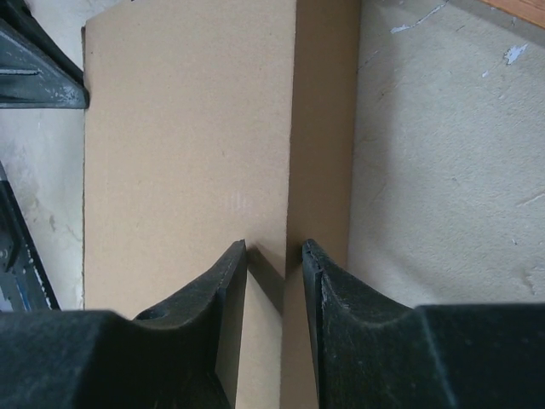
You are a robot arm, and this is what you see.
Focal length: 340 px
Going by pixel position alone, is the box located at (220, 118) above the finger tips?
Yep
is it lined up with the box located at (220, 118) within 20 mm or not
Nope
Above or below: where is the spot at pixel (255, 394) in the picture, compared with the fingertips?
Below
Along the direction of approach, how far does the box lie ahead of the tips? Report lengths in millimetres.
50 mm
